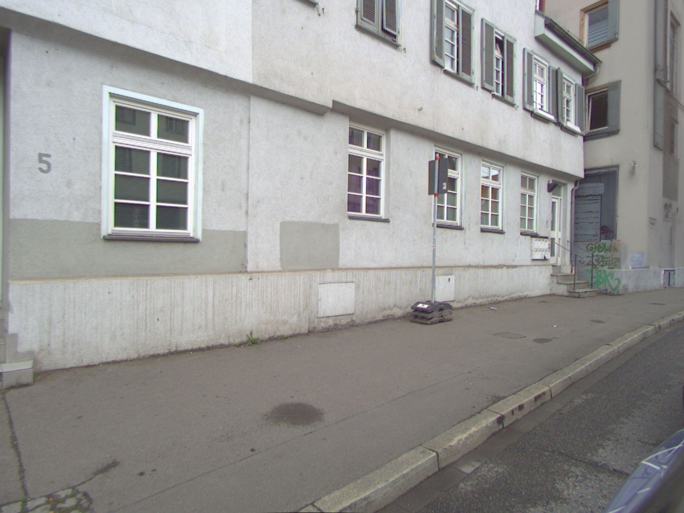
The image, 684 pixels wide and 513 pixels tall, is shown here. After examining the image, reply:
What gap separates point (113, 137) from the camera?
4.80 m

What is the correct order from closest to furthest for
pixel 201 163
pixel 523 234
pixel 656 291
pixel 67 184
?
pixel 67 184, pixel 201 163, pixel 523 234, pixel 656 291

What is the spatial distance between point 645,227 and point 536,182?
514 cm

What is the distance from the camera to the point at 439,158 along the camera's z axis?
313 inches

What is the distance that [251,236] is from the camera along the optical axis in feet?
19.6

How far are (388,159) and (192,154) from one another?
12.7 feet

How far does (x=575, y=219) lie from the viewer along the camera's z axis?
555 inches

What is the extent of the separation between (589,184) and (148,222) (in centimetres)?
1437

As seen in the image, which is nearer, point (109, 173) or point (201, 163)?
point (109, 173)

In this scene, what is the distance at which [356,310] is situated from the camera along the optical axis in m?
7.32

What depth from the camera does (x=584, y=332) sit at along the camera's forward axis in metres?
7.32

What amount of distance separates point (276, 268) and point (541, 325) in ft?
15.9

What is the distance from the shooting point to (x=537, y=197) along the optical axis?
41.5 ft

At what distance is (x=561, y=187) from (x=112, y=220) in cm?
1348

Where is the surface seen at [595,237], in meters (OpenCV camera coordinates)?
(8.32, -0.61, 14.56)

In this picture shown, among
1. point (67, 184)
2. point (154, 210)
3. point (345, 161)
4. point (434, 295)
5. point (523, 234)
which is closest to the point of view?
point (67, 184)

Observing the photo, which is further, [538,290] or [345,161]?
[538,290]

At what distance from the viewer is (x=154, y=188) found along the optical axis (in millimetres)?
5164

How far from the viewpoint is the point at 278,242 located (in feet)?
20.7

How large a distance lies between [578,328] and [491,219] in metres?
3.90

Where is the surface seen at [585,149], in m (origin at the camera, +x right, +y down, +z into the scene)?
(7.71, -3.28, 14.01)

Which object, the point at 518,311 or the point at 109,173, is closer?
the point at 109,173

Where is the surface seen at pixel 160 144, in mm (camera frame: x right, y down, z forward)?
(-2300, -1357, 5202)
